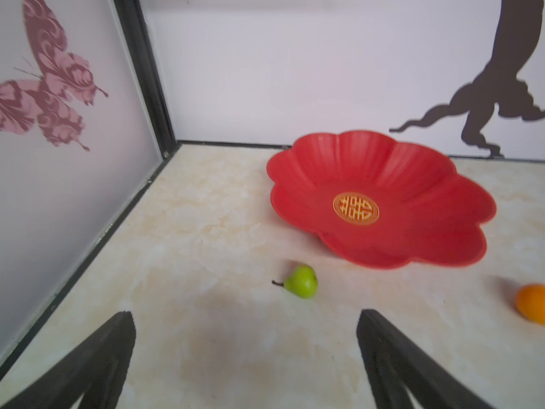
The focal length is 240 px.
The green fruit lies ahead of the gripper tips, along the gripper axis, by 4.2 inches.
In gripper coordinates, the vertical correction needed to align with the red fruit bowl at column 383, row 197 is 3.1 inches down.
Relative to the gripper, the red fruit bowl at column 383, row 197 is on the right.
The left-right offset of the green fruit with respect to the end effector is 2.3 inches right.
